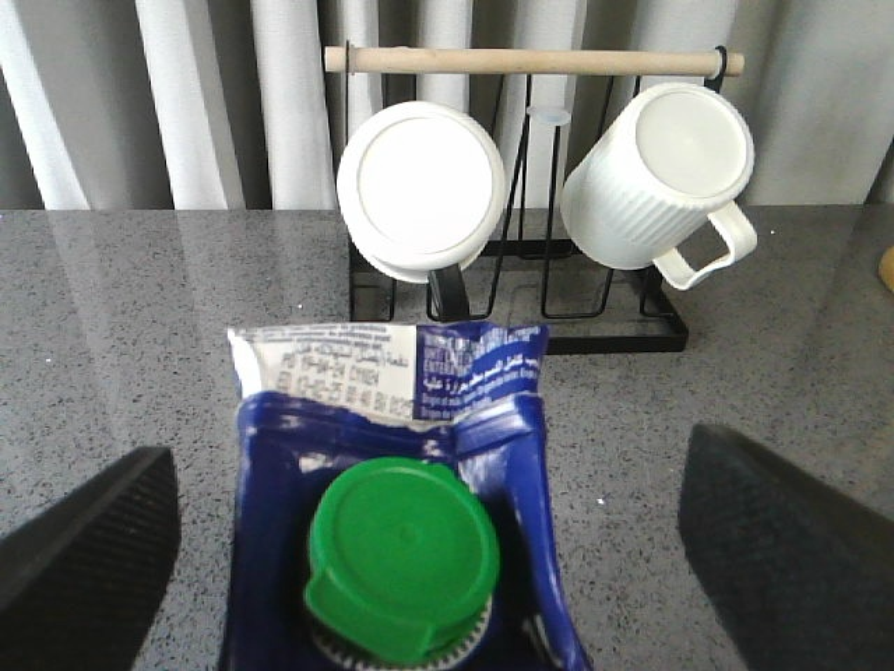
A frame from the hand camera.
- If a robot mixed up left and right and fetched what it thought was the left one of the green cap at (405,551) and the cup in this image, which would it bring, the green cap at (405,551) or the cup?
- The cup
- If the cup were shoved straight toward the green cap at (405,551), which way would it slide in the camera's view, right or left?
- Left
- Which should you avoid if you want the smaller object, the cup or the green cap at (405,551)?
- The cup
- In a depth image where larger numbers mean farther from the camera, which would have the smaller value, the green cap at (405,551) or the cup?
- The green cap
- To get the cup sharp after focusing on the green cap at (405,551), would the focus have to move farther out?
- Yes
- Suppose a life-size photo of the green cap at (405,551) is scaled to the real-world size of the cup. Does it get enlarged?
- Yes
